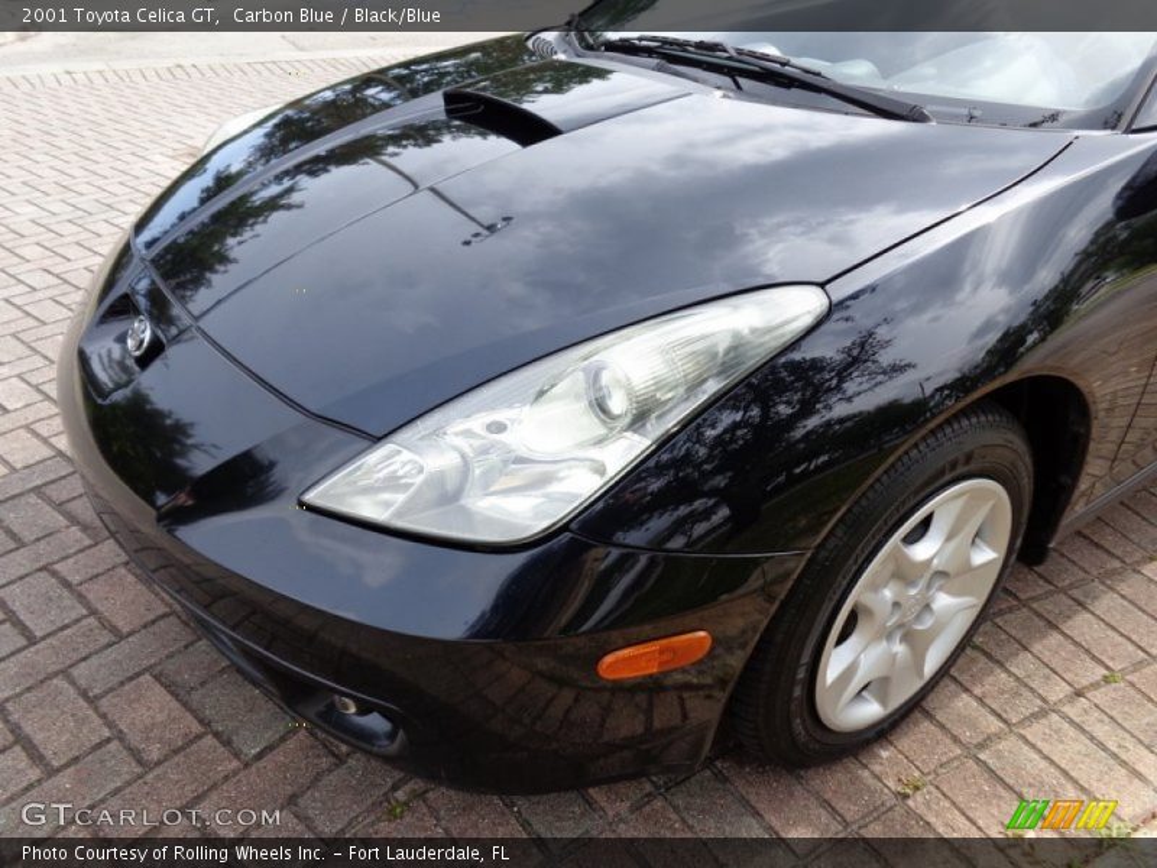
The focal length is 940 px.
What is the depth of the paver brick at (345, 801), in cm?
187.5
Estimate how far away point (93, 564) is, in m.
2.426
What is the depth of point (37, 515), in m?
2.570
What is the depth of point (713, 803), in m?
1.871
